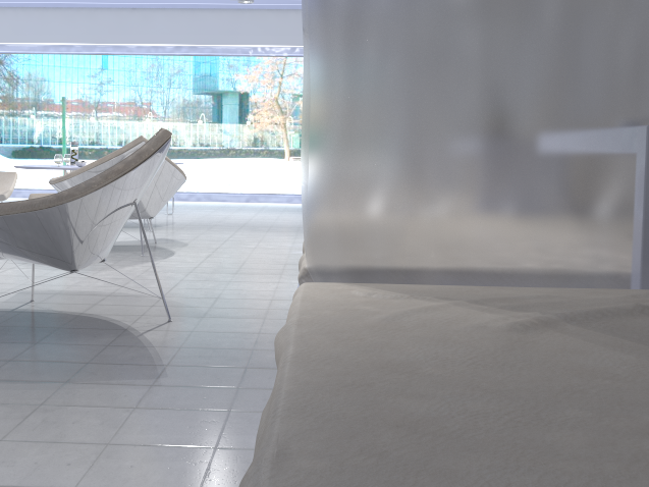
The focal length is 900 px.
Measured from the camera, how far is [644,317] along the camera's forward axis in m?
1.55

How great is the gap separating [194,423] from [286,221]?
6453 millimetres

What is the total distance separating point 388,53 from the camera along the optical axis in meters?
2.04

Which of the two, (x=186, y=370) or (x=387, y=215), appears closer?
(x=387, y=215)

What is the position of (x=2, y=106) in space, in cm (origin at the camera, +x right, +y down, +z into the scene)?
(-479, -204, 1316)

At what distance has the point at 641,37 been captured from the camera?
6.69ft

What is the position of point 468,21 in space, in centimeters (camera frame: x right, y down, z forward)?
(32, -49, 201)

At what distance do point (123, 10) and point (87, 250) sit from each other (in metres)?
8.61

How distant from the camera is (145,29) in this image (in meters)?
11.3

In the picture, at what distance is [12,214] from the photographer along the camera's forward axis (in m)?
3.09

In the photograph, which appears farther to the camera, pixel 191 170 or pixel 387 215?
pixel 191 170

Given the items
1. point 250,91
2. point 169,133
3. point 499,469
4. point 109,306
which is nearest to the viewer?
point 499,469

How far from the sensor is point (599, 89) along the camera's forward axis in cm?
207

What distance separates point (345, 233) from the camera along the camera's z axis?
203 cm

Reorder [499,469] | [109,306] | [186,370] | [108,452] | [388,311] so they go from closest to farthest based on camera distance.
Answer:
[499,469] → [388,311] → [108,452] → [186,370] → [109,306]

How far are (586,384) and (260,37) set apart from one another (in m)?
10.6

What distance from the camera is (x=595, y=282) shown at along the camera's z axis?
6.76 ft

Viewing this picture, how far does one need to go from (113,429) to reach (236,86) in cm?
1132

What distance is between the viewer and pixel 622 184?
2075 millimetres

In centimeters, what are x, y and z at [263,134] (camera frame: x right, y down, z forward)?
(-90, -159, 1319)

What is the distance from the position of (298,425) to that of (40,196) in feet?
10.7

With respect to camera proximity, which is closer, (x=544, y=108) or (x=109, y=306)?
(x=544, y=108)

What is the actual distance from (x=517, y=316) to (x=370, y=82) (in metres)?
0.77
